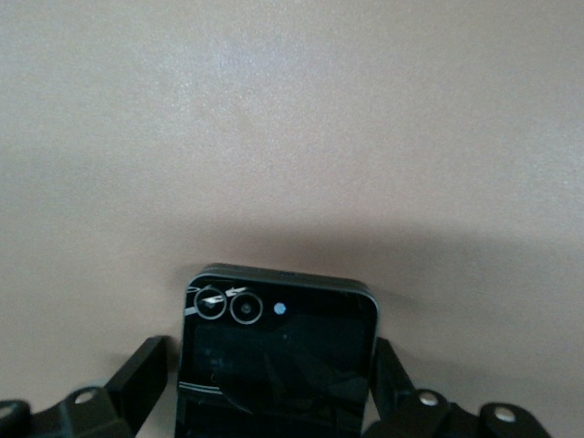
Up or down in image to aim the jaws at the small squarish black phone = up
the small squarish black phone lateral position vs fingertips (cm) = right 0.5
